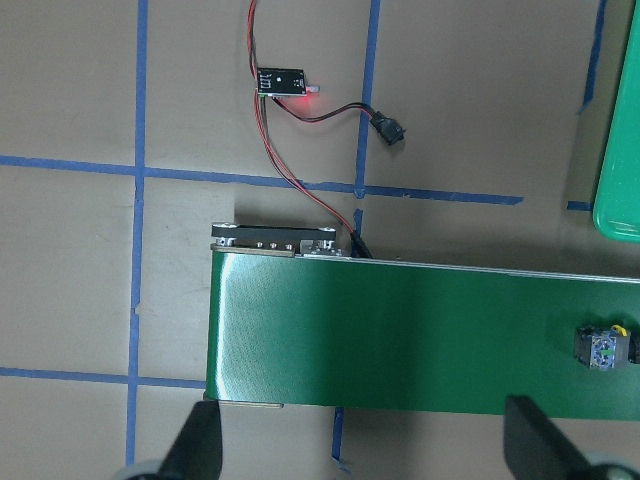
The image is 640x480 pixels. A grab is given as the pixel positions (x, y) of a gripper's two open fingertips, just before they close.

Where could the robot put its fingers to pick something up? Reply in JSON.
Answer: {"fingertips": [[282, 58], [284, 109]]}

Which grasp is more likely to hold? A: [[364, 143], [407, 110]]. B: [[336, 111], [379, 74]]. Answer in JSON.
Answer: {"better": "A", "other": "misses"}

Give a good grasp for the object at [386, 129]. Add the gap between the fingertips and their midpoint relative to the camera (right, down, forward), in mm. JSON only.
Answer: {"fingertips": [[368, 137], [398, 111]], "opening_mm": 42, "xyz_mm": [66, -127, 501]}

